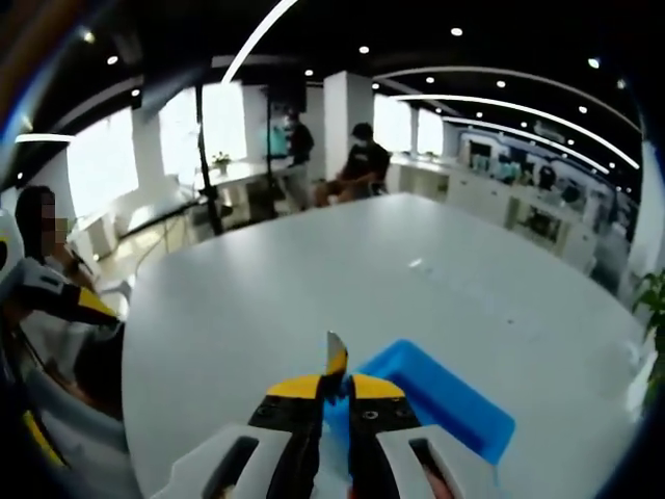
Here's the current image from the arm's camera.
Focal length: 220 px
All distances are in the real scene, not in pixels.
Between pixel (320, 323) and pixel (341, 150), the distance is 3246 mm.
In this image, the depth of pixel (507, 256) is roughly 497 mm.
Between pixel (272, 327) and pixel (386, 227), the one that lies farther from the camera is pixel (386, 227).
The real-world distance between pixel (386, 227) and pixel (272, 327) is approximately 459 mm.
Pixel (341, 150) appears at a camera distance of 3007 mm.
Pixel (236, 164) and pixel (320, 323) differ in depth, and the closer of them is pixel (320, 323).
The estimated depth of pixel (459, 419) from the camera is 170 mm.
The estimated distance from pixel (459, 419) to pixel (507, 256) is 527 mm.
